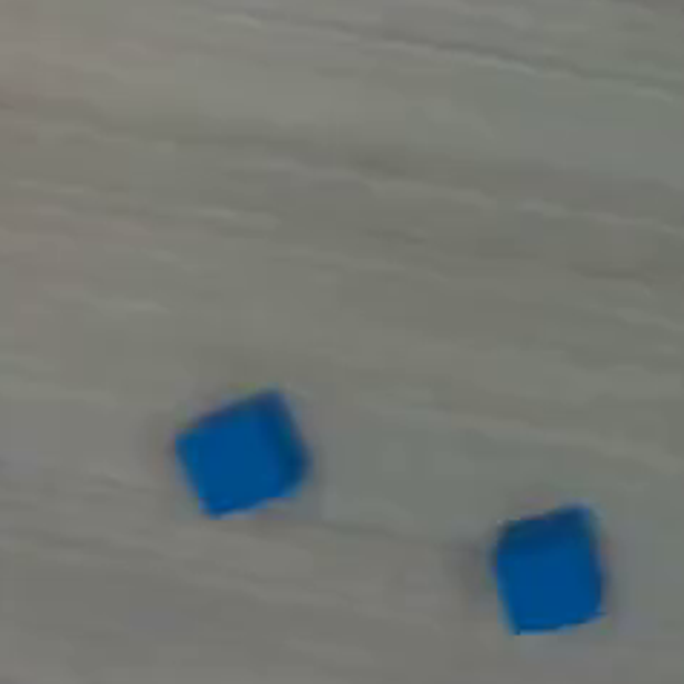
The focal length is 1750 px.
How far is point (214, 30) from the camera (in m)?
0.48
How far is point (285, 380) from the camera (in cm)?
50.7
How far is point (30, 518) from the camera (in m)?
0.53
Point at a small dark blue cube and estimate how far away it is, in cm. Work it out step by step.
Pixel: (239, 452)
Edge pixels: (191, 479), (298, 431)
Size in pixels = sqrt((298 - 191)^2 + (479 - 431)^2) = 117 px
Physical size ≈ 3.3 cm
Depth = focal length * physical size / size in pixels = 1750 * 3.3 / 117 = 49.4 cm
